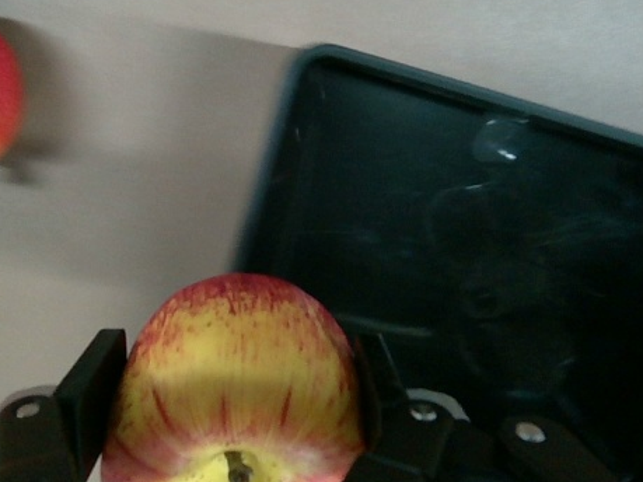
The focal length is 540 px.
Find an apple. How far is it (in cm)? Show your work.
Position in the image: (233, 386)
Edge pixels: (121, 385), (359, 385)
Span in the image = 359 - 121 = 238 px
Actual span ≈ 5.9 cm
Depth = focal length · actual span / span in the image = 540 · 5.9 / 238 = 13.4 cm
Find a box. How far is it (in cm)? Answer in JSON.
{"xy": [479, 245], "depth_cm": 31.4}
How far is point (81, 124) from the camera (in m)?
0.290
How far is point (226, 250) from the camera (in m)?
0.313
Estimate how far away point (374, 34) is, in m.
0.279
